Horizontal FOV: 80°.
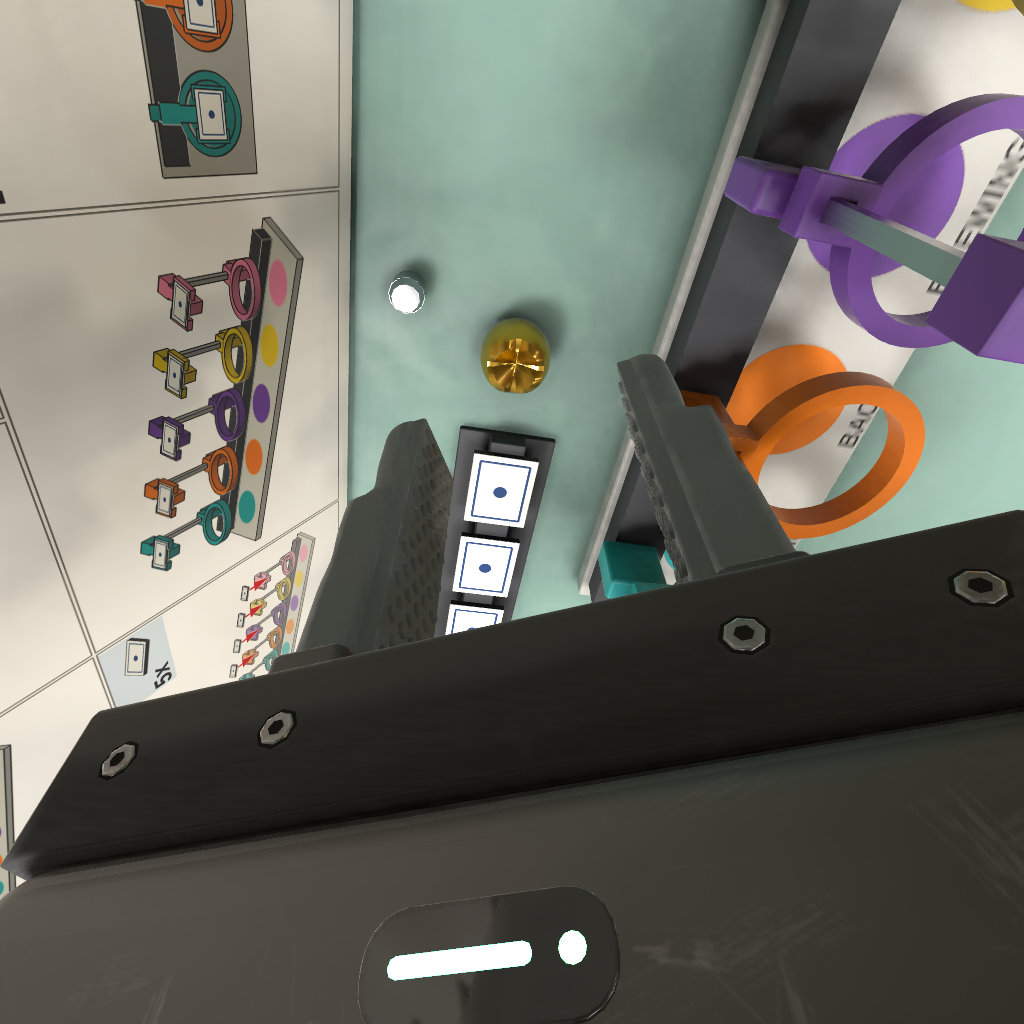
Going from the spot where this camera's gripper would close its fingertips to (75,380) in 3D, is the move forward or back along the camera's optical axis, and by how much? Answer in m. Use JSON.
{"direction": "forward", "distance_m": 0.028}

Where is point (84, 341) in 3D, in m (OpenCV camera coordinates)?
(-0.124, -0.050, 0.176)

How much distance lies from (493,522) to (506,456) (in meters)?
0.042

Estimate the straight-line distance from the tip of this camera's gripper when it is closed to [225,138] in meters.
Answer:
0.137

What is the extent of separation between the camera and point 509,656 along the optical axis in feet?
0.213

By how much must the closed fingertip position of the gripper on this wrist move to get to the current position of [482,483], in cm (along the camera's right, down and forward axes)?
(-2.0, 0.7, 16.1)

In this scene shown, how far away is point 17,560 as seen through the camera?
0.611 ft

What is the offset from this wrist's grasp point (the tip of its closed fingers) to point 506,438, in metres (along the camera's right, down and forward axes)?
(-0.007, -0.015, 0.156)

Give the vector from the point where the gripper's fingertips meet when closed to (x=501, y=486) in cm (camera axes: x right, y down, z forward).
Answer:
(-1.0, 0.9, 16.3)

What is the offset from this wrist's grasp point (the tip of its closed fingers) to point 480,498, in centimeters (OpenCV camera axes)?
(-2.1, 1.5, 16.7)

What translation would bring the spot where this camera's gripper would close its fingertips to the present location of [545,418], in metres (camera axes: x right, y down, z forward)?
(0.013, -0.026, 0.158)

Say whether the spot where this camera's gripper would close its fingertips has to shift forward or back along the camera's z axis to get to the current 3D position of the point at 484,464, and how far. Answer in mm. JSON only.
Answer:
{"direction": "forward", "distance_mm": 154}

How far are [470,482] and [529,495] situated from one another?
3.2cm

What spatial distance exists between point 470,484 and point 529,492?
31mm

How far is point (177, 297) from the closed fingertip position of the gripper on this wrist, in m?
0.130

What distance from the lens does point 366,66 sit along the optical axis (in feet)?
0.726

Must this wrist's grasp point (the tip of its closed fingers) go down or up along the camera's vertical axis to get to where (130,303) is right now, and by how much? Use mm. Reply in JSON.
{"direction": "up", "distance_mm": 41}

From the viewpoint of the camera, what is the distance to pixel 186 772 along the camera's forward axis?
0.066 metres

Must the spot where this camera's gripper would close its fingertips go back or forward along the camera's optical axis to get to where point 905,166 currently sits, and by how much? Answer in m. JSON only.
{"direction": "forward", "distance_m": 0.025}

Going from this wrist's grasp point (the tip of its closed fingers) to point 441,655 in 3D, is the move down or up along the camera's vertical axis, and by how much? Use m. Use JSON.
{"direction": "down", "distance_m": 0.038}
